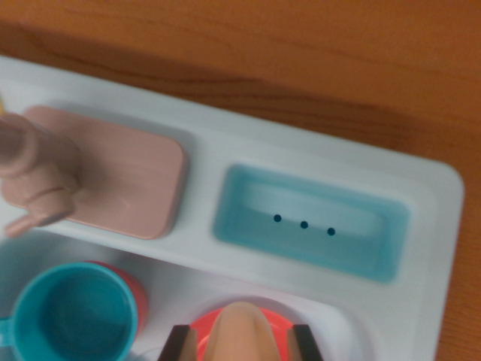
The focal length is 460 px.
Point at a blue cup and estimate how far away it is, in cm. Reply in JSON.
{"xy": [71, 316], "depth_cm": 26.5}
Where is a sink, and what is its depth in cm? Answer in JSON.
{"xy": [422, 226], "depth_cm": 22.5}
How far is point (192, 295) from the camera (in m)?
0.288
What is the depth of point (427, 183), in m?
0.227
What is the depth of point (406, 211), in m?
0.230
